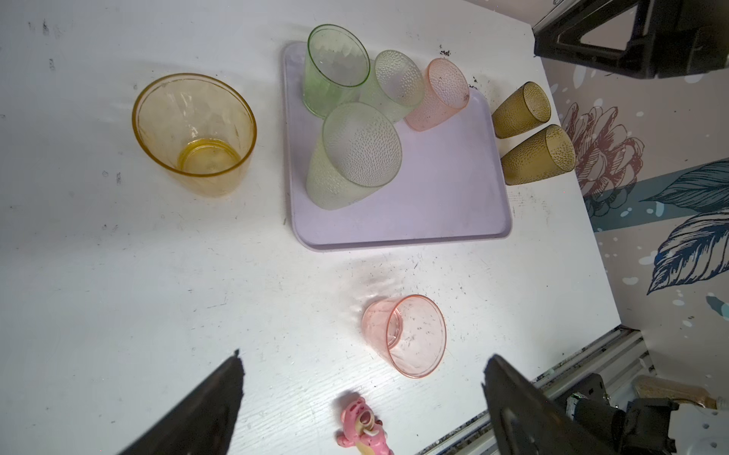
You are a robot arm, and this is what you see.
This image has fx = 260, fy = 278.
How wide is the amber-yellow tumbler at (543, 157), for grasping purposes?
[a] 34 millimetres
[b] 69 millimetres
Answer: b
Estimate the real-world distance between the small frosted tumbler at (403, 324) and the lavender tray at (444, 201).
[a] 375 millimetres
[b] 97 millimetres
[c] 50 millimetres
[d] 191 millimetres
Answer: d
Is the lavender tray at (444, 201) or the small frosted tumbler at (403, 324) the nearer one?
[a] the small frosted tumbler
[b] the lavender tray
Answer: a
